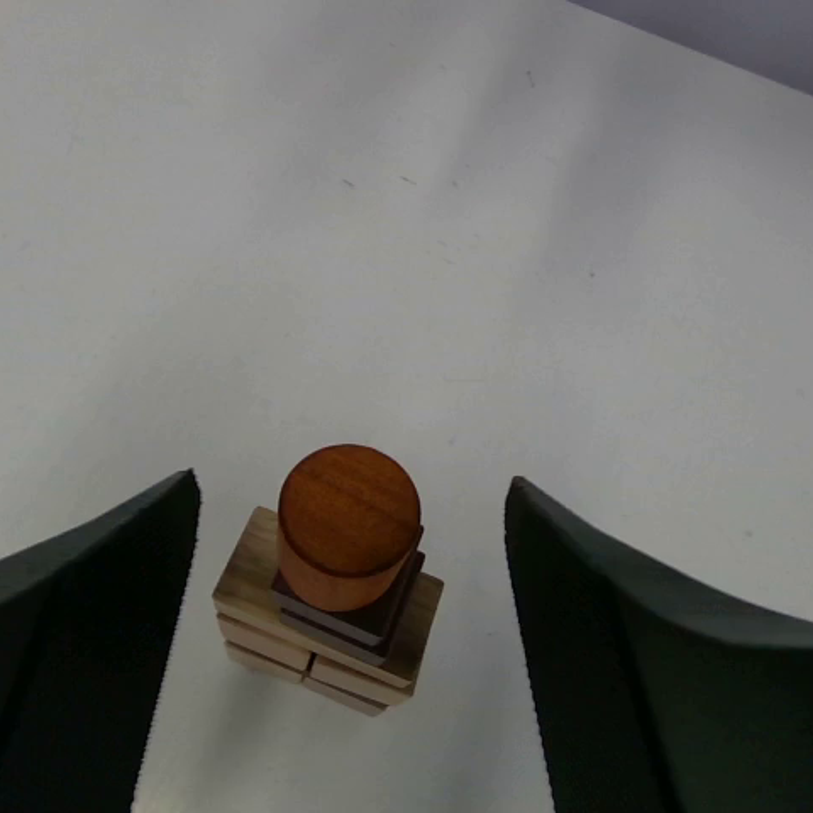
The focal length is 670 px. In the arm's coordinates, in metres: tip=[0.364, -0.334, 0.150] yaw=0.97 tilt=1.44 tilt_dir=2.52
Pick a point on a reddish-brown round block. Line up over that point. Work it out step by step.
Reddish-brown round block: pixel (348, 500)
Going straight down, the gripper lands at: (347, 489)
Gap right in the picture ≈ 0.001 m
Gap up in the picture ≈ -0.004 m
Picture right, in the arm's axes = (cos(yaw), sin(yaw)) = (cos(0.97), sin(0.97)) = (0.565, 0.825)
Picture up, in the arm's axes = (-sin(yaw), cos(yaw)) = (-0.825, 0.565)
Move = gap right * picture right + gap up * picture up = 0.001 * (0.565, 0.825) + (-0.004) * (-0.825, 0.565) = (0.004, -0.001) m
Goal = tip + move = (0.364, -0.334) + (0.004, -0.001) = (0.368, -0.335) m
Length of the move = sqrt(0.004^2 + (-0.001)^2) = 0.004 m
Lined up before moving (within 0.02 m)? 0.004 < 0.02, so yes
